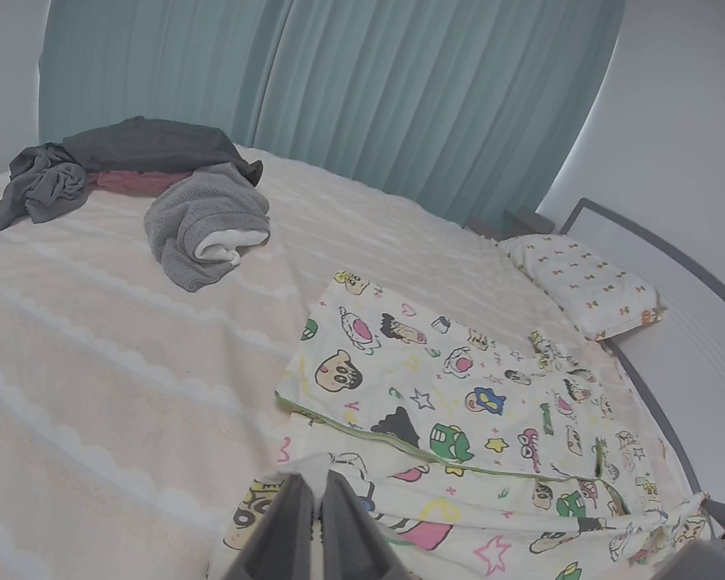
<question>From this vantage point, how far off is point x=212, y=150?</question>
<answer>16.9 inches</answer>
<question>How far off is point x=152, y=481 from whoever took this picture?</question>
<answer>4.1 inches</answer>
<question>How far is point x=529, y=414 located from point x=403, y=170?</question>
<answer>56.7 inches</answer>
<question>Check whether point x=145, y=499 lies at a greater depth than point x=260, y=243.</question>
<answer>No</answer>
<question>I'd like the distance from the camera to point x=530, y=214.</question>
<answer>59.6 inches</answer>
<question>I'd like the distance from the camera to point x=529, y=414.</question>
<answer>11.6 inches</answer>
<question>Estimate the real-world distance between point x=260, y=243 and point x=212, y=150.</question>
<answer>9.0 inches</answer>
